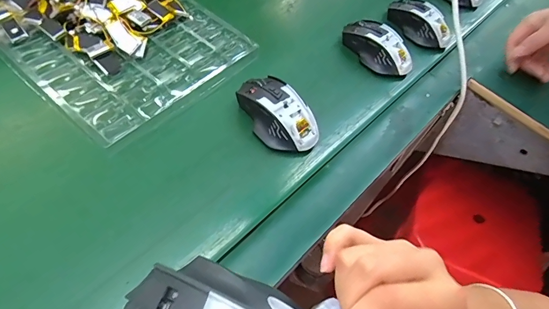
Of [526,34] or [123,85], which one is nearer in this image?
[123,85]

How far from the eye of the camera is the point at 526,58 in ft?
1.826

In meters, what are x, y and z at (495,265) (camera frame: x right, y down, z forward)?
(0.471, 0.236, 0.782)

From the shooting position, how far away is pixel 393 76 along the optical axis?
0.539m

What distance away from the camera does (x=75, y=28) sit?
0.481 meters

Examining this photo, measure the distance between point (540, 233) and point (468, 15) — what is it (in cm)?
47.4

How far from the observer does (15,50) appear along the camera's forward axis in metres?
0.460

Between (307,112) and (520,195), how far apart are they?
1.929 ft

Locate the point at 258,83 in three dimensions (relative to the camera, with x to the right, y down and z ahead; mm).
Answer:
(-19, -88, 452)

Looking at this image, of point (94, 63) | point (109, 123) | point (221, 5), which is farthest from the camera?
point (221, 5)

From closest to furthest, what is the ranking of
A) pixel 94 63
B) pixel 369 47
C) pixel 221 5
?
pixel 94 63, pixel 369 47, pixel 221 5

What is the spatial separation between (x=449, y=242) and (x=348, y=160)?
1.658ft

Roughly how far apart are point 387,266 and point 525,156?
1.668ft

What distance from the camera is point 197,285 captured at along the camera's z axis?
7.68 inches

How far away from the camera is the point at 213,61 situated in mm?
490

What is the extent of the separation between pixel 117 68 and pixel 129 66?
16 mm

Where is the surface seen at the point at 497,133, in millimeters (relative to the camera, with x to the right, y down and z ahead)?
(355, -33, 580)

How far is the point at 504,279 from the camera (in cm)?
78.0

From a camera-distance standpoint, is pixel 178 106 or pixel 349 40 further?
pixel 349 40

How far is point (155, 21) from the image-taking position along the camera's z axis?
513mm

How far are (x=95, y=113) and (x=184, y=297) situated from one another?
301 mm

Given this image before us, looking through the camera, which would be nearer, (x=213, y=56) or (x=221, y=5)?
(x=213, y=56)

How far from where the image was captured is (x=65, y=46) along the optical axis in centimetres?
46.3
